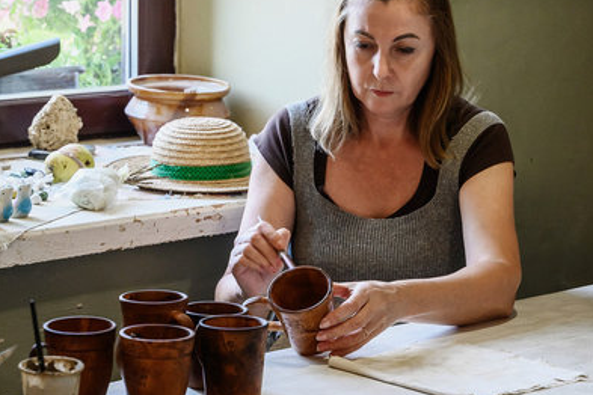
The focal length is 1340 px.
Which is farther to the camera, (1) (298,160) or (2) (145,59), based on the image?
(2) (145,59)

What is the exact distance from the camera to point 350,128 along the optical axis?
8.84 ft

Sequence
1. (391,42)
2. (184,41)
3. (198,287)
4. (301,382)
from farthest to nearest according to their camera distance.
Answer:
(184,41)
(198,287)
(391,42)
(301,382)

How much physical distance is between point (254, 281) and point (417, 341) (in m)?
0.37

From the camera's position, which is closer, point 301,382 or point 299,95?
point 301,382

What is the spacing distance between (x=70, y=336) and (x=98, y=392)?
0.10 metres

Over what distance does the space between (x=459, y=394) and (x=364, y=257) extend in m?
0.74

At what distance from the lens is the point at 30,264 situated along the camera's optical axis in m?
2.85

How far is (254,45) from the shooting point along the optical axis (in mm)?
3540

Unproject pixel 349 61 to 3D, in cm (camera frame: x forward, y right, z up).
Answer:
(262, 10, 27)

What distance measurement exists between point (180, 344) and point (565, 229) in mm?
2120

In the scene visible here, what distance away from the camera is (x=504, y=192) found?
261 centimetres

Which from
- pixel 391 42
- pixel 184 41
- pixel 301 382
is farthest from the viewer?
pixel 184 41

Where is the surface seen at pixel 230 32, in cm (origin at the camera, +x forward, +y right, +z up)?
(361, -18, 44)

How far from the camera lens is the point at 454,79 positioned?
268 cm

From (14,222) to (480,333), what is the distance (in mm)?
1058

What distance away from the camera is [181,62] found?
3.75 meters

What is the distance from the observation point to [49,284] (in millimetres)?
2891

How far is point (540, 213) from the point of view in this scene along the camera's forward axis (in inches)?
141

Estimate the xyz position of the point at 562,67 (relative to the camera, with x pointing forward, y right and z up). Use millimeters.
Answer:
(3562, 701, 344)

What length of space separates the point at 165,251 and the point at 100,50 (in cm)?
80

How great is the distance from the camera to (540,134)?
355cm
